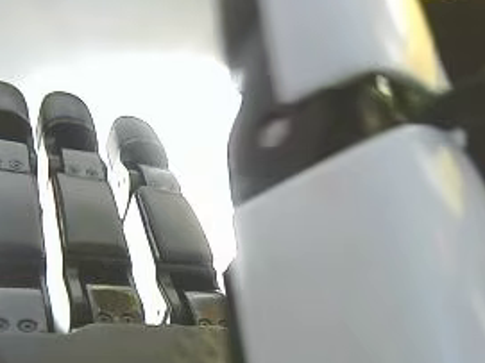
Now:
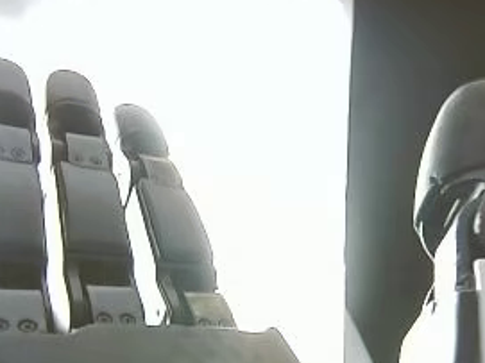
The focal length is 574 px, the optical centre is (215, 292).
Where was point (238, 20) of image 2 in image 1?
[213, 100]
